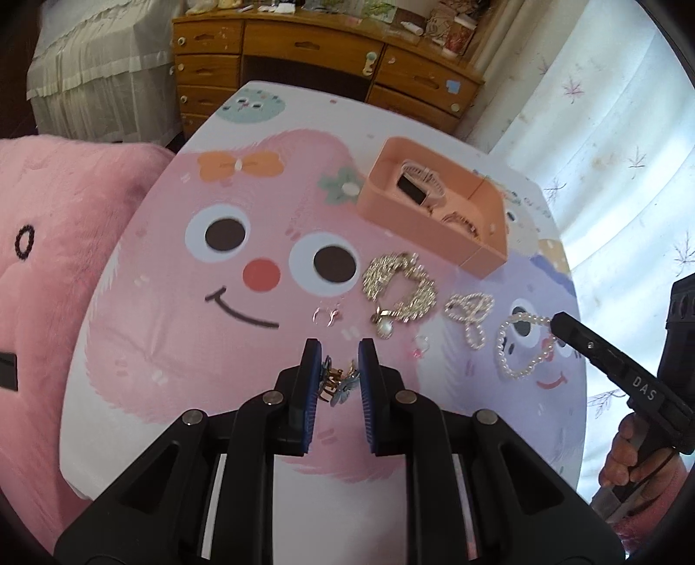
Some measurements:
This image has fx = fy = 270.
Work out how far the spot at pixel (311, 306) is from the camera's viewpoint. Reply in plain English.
Estimated at 23.3 centimeters.
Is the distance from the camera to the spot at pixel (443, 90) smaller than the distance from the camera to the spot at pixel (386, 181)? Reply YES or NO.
NO.
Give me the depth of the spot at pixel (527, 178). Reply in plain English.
Close to 47.0 centimeters.
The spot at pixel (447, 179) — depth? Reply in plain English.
Looks like 33.9 centimeters.
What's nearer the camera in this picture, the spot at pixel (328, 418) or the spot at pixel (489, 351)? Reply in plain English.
The spot at pixel (328, 418) is nearer.
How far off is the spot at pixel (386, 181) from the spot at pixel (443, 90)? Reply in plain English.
They're about 68.5 centimeters apart.
